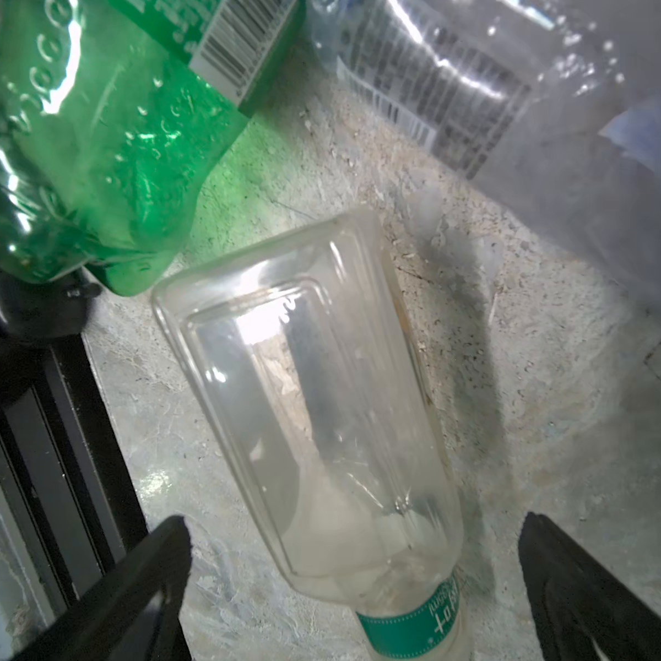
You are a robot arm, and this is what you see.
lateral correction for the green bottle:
6 cm to the left
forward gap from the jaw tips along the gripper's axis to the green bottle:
4 cm
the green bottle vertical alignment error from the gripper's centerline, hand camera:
9 cm up
